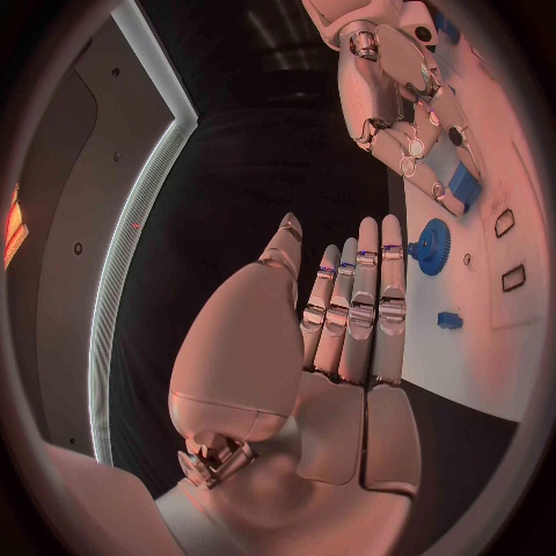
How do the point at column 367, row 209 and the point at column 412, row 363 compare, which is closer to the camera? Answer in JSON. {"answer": "point at column 412, row 363"}
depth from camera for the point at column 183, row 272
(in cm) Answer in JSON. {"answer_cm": 68.0}
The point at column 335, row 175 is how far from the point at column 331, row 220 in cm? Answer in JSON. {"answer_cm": 19.7}
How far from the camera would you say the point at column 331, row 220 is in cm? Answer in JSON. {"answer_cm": 61.2}
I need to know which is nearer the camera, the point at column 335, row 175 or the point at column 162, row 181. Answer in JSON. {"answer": "point at column 335, row 175"}
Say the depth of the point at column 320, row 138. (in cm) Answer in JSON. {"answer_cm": 69.1}
